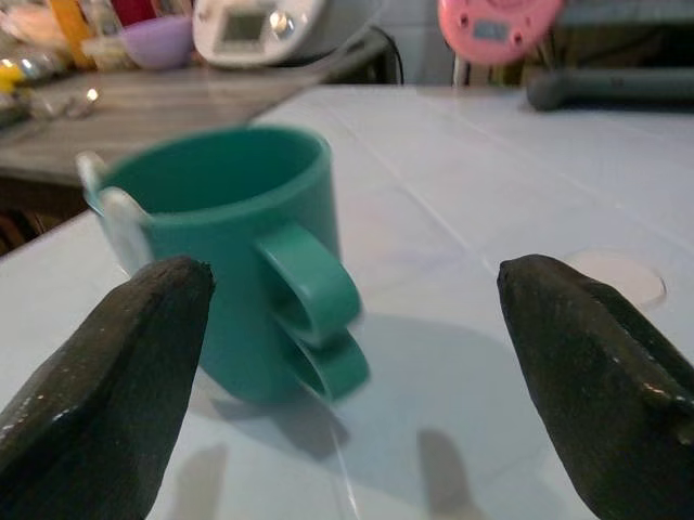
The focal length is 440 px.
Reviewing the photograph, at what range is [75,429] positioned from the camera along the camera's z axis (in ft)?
0.17

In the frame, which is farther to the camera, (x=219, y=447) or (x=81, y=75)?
(x=81, y=75)

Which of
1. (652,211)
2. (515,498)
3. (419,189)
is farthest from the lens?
(419,189)

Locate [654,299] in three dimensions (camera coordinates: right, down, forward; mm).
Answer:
(146, 22, 209)

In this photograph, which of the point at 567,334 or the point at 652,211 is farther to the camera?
the point at 652,211

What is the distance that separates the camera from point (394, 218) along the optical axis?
0.974 ft

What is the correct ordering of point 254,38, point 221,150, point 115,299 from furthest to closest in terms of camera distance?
point 254,38 > point 221,150 > point 115,299

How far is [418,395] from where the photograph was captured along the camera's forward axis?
0.582ft

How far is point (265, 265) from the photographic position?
128 mm

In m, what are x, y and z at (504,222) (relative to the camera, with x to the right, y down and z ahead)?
(0.100, -0.020, 0.278)

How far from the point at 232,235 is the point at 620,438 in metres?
0.10

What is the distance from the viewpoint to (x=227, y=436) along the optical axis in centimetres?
16.9

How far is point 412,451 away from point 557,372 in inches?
3.73

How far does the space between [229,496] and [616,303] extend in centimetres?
13.7

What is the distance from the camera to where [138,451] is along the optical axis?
6.6 centimetres

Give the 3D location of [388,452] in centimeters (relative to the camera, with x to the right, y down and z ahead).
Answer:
(1.5, 7.2, 15.8)

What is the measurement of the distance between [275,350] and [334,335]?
0.137ft

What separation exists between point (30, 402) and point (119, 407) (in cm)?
1.0

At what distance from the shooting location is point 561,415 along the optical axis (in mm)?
78

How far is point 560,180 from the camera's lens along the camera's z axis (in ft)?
1.04

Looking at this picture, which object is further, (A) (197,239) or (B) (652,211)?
(B) (652,211)

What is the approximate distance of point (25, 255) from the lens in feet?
1.01

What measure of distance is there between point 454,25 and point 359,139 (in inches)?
6.51
